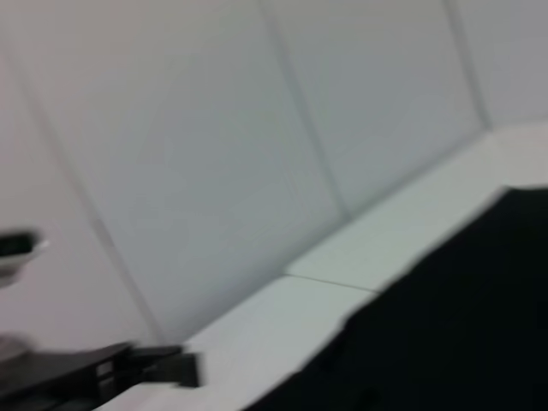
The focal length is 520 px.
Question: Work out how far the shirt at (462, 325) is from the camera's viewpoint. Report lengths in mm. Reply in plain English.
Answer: 502 mm from the camera.

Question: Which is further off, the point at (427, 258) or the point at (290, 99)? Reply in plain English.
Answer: The point at (290, 99).

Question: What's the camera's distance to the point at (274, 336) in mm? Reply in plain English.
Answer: About 664 mm.

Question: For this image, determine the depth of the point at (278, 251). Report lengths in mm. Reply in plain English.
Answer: Its depth is about 909 mm.

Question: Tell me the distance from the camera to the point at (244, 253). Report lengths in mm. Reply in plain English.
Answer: The camera is 882 mm from the point at (244, 253).

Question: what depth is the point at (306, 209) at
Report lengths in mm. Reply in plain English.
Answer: 926 mm from the camera.

